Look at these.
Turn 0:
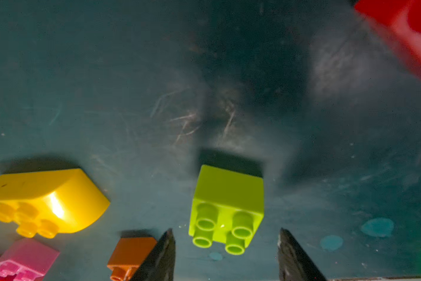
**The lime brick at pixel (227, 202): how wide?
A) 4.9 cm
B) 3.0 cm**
B

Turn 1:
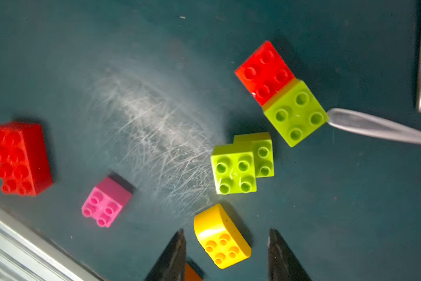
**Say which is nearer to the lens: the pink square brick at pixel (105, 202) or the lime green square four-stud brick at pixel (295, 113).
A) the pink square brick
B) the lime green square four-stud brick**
B

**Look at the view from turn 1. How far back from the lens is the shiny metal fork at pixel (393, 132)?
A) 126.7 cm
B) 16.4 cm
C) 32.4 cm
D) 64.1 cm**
B

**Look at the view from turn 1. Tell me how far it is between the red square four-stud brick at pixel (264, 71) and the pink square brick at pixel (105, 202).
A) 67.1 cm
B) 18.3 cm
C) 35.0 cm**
B

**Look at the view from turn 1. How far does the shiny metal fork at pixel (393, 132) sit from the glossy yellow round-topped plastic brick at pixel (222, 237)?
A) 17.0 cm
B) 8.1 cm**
A

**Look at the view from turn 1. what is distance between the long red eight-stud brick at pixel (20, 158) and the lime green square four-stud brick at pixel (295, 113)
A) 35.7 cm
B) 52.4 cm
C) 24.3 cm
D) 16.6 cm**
C

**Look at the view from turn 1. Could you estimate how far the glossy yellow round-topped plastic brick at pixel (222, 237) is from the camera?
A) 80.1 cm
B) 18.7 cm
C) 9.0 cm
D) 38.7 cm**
B

